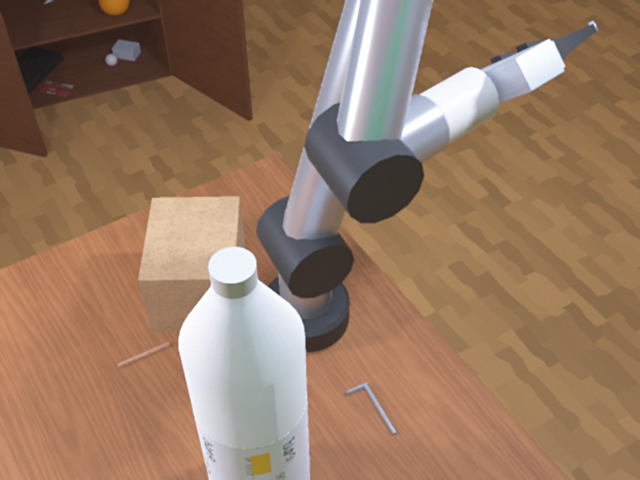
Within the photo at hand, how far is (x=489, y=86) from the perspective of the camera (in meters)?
0.695

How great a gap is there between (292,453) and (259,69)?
1989 mm

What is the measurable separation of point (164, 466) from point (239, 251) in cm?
32.5

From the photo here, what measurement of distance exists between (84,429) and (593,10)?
239.8cm

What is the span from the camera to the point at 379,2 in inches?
23.35

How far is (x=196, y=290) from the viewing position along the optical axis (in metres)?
0.824

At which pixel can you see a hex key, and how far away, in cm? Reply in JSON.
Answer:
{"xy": [376, 404], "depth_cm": 81.1}

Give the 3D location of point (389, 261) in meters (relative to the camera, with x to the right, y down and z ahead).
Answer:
(0.166, 0.051, 1.998)

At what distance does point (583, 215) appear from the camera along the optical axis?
2.095 metres

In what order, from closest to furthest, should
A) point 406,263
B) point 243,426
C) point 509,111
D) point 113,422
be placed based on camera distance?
point 243,426, point 113,422, point 406,263, point 509,111

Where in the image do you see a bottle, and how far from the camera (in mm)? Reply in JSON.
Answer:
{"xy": [247, 375], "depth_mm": 553}

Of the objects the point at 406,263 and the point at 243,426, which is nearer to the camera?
the point at 243,426

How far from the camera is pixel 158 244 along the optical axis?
2.763 ft

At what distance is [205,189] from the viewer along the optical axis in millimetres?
1018

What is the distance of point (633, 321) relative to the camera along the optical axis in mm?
1873

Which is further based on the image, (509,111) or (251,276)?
(509,111)

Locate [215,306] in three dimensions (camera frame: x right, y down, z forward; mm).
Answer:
(-68, 43, 541)

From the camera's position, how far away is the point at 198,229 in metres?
0.855

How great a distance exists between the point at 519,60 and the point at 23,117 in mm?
1765
